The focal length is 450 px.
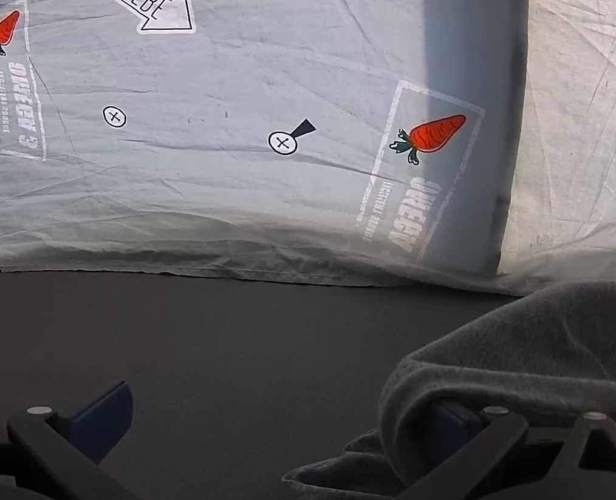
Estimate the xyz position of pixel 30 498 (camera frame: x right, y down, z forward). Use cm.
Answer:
(-4.3, 3.9, 5.4)

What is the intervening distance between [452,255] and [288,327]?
0.189 metres

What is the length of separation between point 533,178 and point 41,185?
1.889 feet

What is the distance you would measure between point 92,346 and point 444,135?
0.406 metres

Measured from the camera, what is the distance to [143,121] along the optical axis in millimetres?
451

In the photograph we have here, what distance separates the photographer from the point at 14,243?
554 mm

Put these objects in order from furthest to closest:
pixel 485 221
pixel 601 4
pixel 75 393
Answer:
pixel 485 221
pixel 75 393
pixel 601 4

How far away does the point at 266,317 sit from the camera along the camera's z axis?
1.486 feet

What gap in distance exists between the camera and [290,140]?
0.435 m

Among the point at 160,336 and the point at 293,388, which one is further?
the point at 160,336

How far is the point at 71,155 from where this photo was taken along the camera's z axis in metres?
0.493

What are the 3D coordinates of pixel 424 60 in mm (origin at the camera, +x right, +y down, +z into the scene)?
(101, -161, 355)

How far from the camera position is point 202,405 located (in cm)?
36.5

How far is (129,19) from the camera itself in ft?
1.226

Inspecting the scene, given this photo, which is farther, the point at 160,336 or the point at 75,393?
the point at 160,336

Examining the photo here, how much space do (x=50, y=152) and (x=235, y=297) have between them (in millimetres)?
299

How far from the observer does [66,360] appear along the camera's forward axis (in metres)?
0.412

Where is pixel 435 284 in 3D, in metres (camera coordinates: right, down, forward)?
(0.138, 0.036, 0.475)

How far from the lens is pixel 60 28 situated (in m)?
0.386

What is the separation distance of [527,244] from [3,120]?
2.078 feet

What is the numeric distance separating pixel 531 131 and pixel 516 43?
81mm

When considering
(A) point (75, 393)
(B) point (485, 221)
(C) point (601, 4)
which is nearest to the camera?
(C) point (601, 4)

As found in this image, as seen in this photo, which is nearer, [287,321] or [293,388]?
[293,388]
